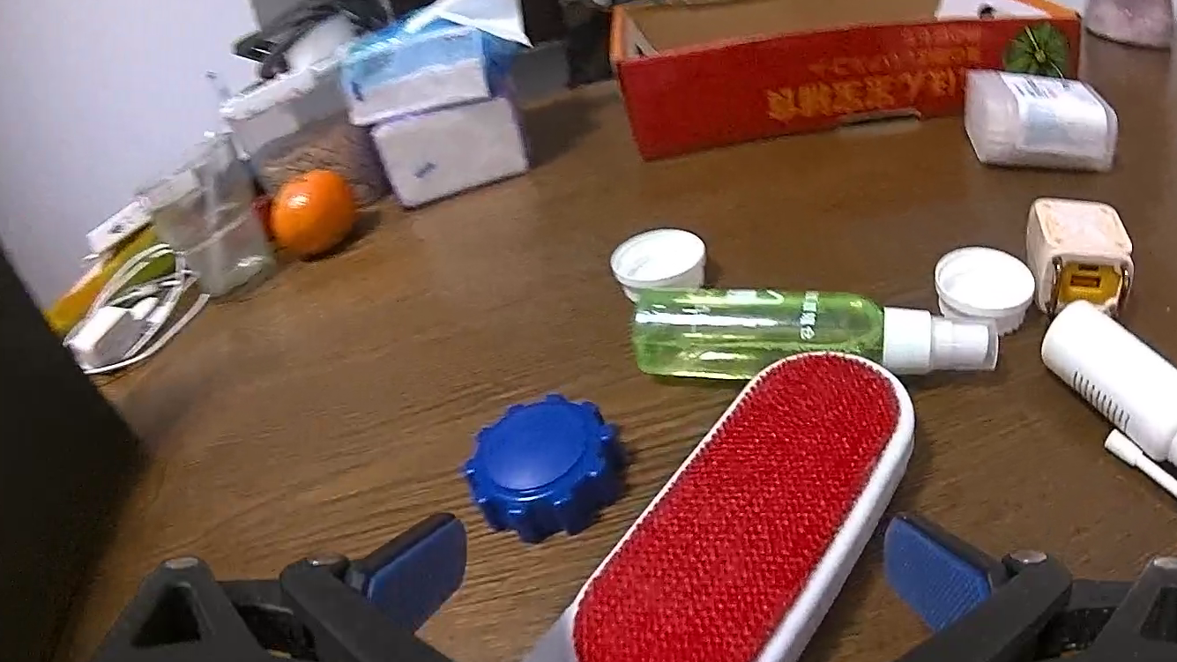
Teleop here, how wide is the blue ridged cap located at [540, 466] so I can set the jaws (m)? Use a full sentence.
The blue ridged cap located at [540, 466] has a width of 0.054 m.
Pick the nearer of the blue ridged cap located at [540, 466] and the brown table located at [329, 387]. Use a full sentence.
Comparing how far the blue ridged cap located at [540, 466] and the brown table located at [329, 387] are from the camera, the nearer is the blue ridged cap.
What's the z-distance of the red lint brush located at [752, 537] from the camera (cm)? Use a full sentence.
Measured from the camera, the red lint brush located at [752, 537] is 15.9 cm away.
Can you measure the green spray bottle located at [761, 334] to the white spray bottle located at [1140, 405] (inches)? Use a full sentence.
Between the green spray bottle located at [761, 334] and the white spray bottle located at [1140, 405], the distance is 5.2 in.
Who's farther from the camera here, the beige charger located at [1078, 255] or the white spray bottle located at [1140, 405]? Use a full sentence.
Of the beige charger located at [1078, 255] and the white spray bottle located at [1140, 405], the camera is farther from the beige charger.
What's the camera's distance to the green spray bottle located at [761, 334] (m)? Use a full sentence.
From where the picture was taken, the green spray bottle located at [761, 334] is about 0.225 m away.
